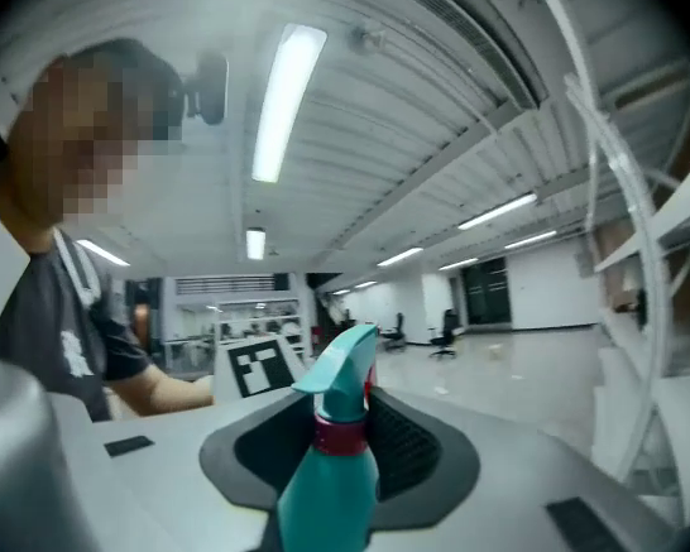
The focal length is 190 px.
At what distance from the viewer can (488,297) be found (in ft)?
16.605

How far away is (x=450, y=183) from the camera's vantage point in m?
2.327

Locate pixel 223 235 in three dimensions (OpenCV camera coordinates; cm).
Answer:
(-204.9, -71.8, 288.4)

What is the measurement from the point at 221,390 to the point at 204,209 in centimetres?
284.7

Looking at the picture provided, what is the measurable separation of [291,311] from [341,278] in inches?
71.87

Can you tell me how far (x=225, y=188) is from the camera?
1893 millimetres

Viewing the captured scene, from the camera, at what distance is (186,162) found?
1378mm

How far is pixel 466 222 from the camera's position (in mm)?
2688

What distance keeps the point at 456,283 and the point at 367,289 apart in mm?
2818

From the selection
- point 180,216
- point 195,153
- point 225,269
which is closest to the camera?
point 195,153

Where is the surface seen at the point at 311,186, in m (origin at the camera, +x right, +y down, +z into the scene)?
(-0.398, -1.091, 2.204)

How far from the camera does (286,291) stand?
4.605 metres

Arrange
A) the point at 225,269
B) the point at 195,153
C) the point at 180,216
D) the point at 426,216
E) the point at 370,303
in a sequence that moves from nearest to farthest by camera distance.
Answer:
the point at 195,153, the point at 180,216, the point at 426,216, the point at 225,269, the point at 370,303

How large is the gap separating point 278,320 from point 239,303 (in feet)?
3.211

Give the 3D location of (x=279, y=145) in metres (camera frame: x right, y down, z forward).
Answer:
(-0.437, -0.902, 1.153)

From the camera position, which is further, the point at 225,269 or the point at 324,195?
the point at 225,269

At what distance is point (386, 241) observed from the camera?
423.1cm

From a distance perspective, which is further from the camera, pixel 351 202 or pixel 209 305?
pixel 209 305

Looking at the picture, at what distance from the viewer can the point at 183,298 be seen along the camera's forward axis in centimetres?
385.4

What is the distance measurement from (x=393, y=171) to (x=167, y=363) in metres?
5.908

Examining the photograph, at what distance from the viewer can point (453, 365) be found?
3.333 meters

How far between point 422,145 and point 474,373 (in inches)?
139.53

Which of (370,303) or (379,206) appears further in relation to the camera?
(370,303)
